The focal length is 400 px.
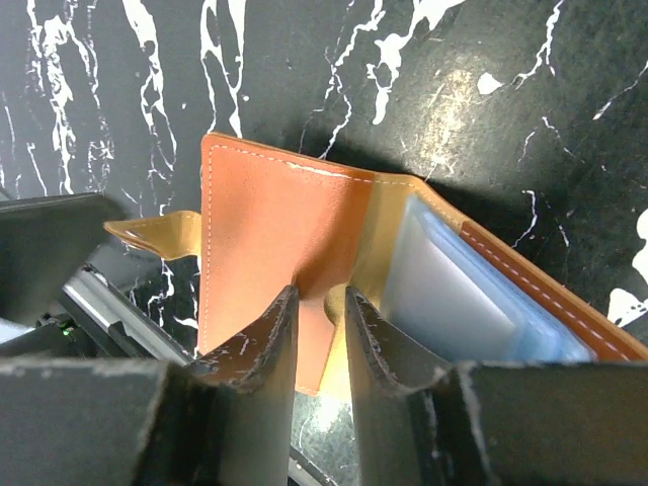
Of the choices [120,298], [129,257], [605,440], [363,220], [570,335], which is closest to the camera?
[605,440]

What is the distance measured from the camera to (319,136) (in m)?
0.143

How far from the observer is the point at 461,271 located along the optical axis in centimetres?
9.7

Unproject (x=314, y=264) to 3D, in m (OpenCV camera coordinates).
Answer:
(-0.005, 0.006, 0.142)

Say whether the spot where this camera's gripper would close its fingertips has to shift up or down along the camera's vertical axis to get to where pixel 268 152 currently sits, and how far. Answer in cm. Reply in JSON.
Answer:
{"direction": "up", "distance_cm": 5.0}

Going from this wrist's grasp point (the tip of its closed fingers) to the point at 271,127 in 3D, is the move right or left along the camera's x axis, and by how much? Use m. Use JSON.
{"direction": "left", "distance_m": 0.020}

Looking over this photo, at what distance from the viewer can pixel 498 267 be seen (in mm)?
91

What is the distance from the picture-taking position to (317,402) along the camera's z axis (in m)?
0.191

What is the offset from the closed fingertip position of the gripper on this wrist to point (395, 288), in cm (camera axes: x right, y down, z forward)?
(2.4, -0.6, -1.6)

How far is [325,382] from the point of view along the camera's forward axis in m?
0.167

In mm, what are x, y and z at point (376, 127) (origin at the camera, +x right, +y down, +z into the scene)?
(16, -39, 130)

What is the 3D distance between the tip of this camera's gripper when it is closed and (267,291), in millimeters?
22

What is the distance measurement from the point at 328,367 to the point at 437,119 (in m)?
0.103

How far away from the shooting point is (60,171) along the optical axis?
26.9 cm

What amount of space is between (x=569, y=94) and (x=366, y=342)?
0.262 feet

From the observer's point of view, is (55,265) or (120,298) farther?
(120,298)

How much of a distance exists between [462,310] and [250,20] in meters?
0.126

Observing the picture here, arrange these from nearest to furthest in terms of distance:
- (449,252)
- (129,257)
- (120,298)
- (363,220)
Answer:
(449,252) < (363,220) < (129,257) < (120,298)

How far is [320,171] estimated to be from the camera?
12.6cm

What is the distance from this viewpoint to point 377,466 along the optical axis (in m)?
0.079

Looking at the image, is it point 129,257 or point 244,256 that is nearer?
point 244,256

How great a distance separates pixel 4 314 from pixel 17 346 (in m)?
0.158

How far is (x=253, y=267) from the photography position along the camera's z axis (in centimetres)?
15.0

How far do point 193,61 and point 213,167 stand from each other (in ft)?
0.207

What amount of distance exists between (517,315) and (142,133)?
19.6 centimetres

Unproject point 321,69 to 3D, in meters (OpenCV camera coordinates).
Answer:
(-0.002, -0.061, 0.135)

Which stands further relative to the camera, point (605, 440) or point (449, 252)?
point (449, 252)
